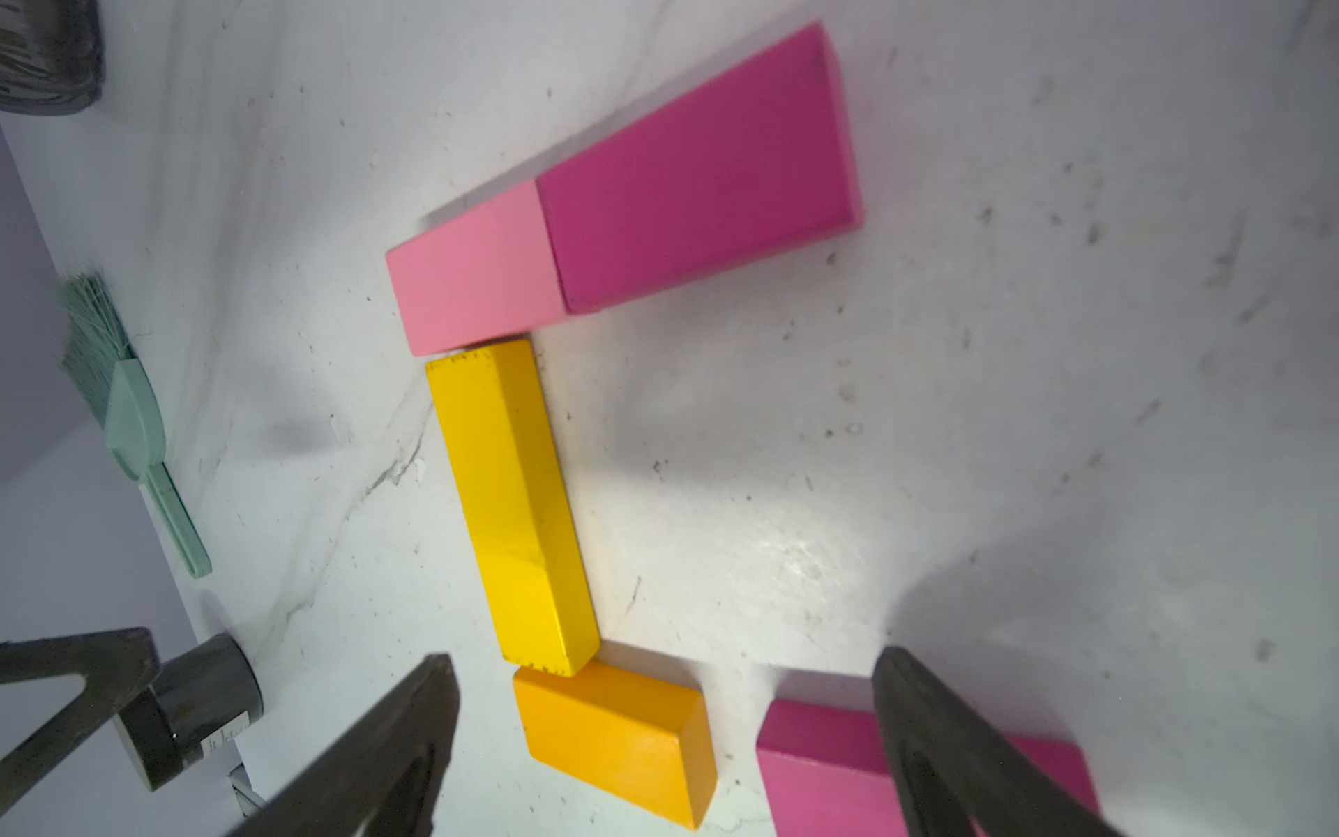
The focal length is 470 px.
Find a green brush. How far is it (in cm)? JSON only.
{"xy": [114, 388], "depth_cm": 31.8}
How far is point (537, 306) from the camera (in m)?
0.109
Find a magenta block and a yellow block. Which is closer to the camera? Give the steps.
Magenta block: pixel (722, 181), depth ≈ 8.2 cm
Yellow block: pixel (485, 381), depth ≈ 12.4 cm
Depths: 8.2 < 12.4
Closer to the camera: magenta block
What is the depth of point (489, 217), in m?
0.110
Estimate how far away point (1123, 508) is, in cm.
7.7
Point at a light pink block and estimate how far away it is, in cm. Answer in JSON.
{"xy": [476, 271], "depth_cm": 11.6}
